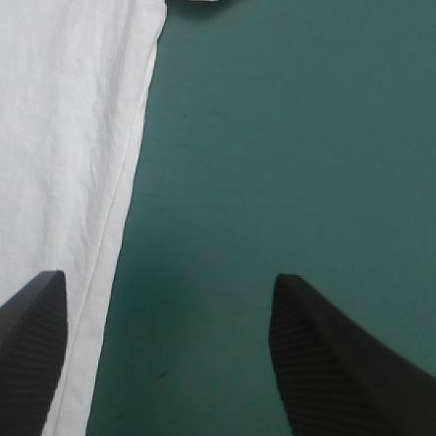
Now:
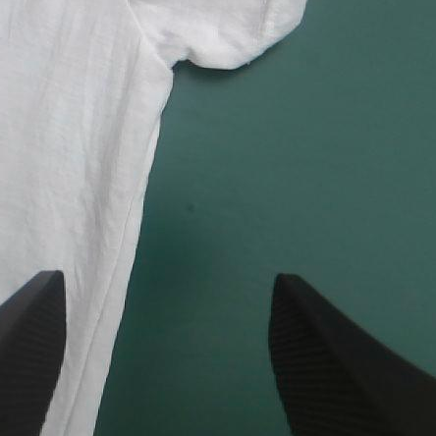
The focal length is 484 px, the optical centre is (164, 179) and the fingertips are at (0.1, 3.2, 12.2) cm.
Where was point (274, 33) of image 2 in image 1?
out of view
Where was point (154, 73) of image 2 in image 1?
[151, 3]
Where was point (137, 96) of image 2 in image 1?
[138, 24]
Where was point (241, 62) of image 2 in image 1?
out of view
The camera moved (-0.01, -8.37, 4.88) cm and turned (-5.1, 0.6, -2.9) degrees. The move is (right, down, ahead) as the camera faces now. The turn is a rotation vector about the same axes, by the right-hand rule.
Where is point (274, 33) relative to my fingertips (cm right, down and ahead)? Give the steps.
In image 1: out of view, so can't triangulate
Depth: about 25.2 cm
Right of the camera = (x - centre x) * depth / focal length = (274 - 164) * 25.2 / 484 = 5.7 cm
Down from the camera = (y - centre y) * depth / focal length = (33 - 179) * 25.2 / 484 = -7.6 cm
From the fingertips = (right, down, depth) - fingertips = (5.7, -7.6, 25.2) - (0.1, 3.2, 12.2) = (5.6, -10.8, 13.0) cm
Would the fingertips close on that exact spot? no
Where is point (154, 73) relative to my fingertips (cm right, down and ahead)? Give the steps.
In image 1: (151, 3)
Lens distortion: small
Without the rotation = (151, 3) rotated by (5.1, -0.6, 2.9) degrees = (156, -48)
Disparity in y = -48 - 73 = -121 px
Pixels from centre = -48 - 179 = -227 px
Depth = (focal length * move down - pixels from centre * move ahead) / disparity = (484 * (-8.37) - (-227) * 4.88) / (-121) = (-4051.08 - (-1107.76)) / (-121) = -2943.32 / (-121) = 24.3 cm
Right of the camera = (x - centre x) * depth / focal length = (154 - 164) * 24.3 / 484 = -0.5 cm
Down from the camera = (y - centre y) * depth / focal length = (73 - 179) * 24.3 / 484 = -5.3 cm
From the fingertips = (right, down, depth) - fingertips = (-0.5, -5.3, 24.3) - (0.1, 3.2, 12.2) = (-0.6, -8.5, 12.1) cm
Would the fingertips close on that exact spot? no
